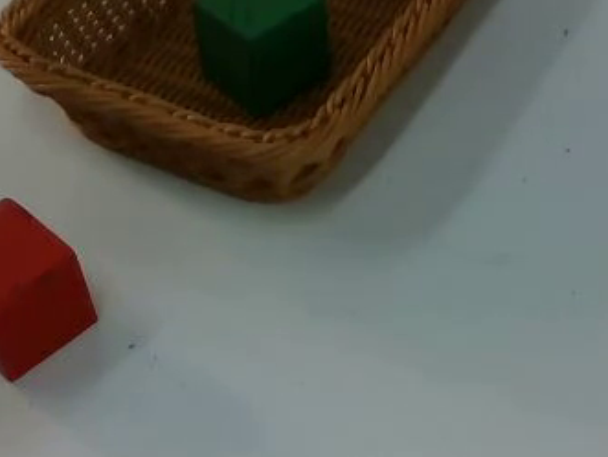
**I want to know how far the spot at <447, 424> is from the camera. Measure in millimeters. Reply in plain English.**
Along the camera's viewing axis, the spot at <447, 424> is 454 mm out.

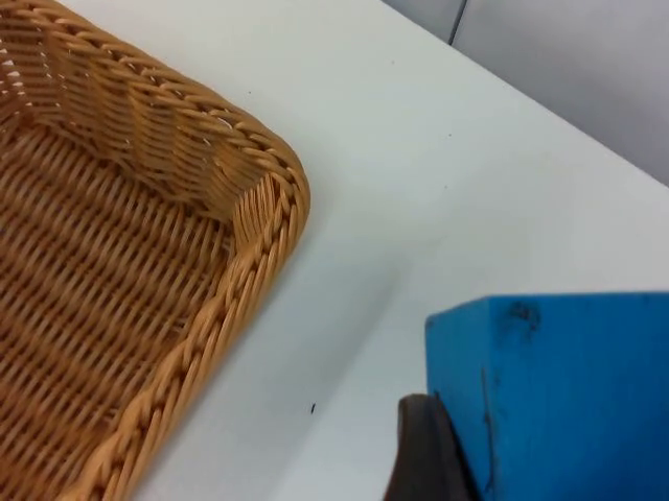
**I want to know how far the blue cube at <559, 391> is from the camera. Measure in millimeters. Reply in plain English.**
Along the camera's viewing axis, the blue cube at <559, 391> is 82 mm out.

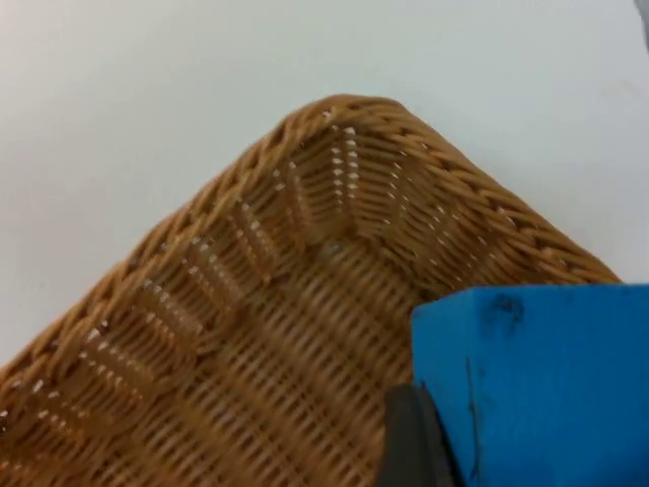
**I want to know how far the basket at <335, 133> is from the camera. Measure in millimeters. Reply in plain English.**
Along the camera's viewing axis, the basket at <335, 133> is 251 mm out.

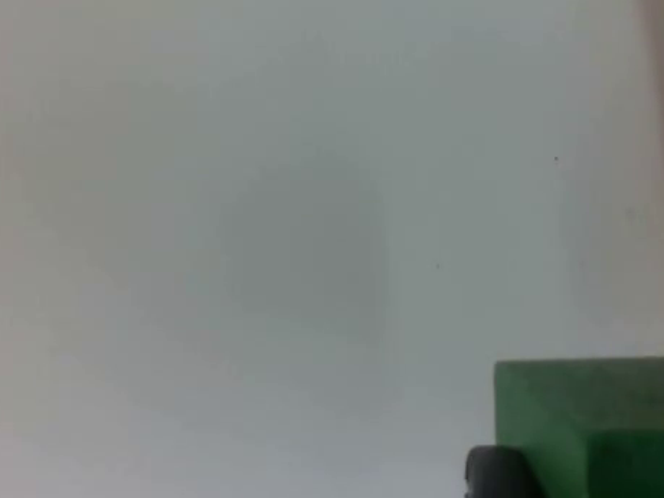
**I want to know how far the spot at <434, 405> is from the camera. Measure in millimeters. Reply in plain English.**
Along the camera's viewing axis, the spot at <434, 405> is 268 mm out.

